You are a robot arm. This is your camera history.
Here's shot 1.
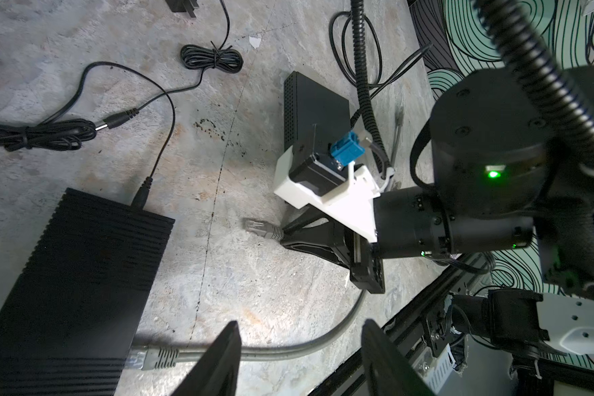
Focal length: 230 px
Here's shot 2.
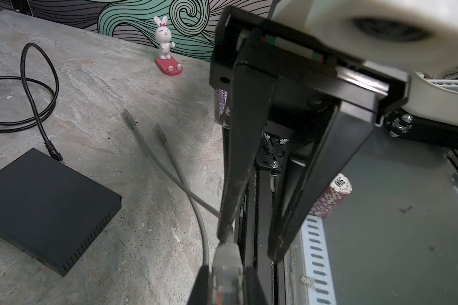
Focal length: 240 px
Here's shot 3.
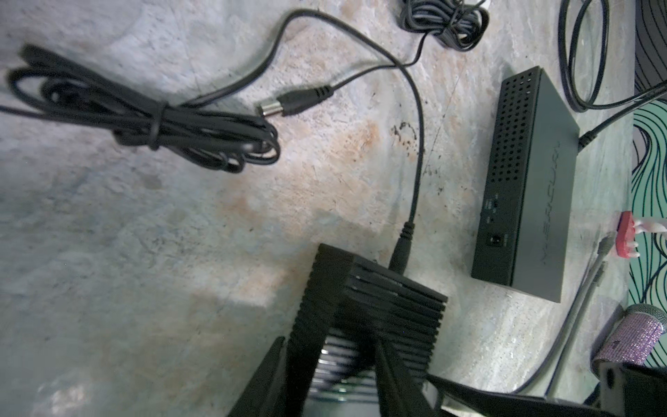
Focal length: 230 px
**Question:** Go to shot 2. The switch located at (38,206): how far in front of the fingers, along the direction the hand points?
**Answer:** Approx. 17.5 cm.

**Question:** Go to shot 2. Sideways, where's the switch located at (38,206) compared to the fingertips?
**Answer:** 23.2 cm left.

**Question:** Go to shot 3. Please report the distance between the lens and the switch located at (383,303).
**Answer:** Approx. 9.6 cm.

